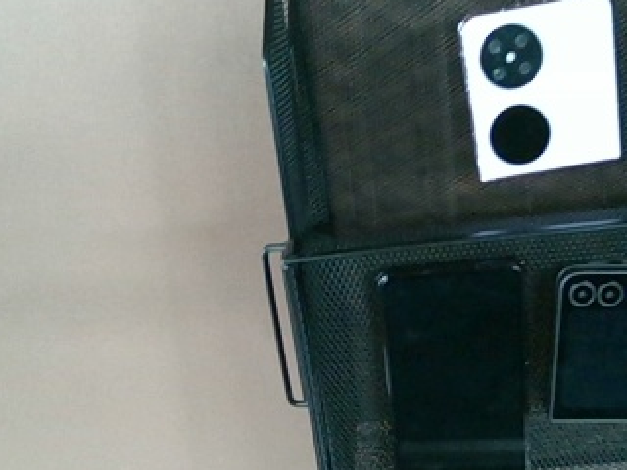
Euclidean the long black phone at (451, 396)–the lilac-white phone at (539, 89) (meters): 0.163
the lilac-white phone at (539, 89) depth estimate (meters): 0.381
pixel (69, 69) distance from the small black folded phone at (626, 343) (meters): 0.363
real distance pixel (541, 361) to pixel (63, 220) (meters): 0.321
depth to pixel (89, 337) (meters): 0.541
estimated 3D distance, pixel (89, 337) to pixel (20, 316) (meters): 0.050
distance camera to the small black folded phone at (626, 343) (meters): 0.361
